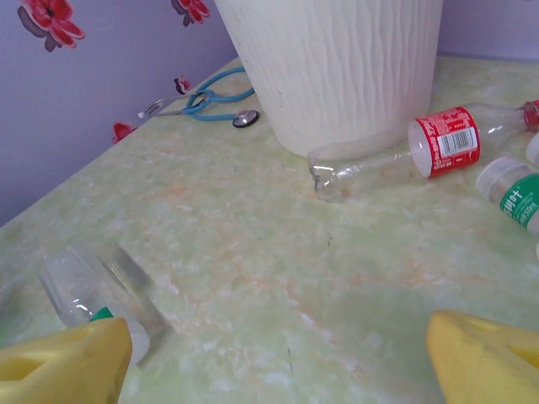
Question: How far does the green label at (519, 202) sit to either side of the jaws in m? No need to be exact.
Answer: 0.20 m to the right.

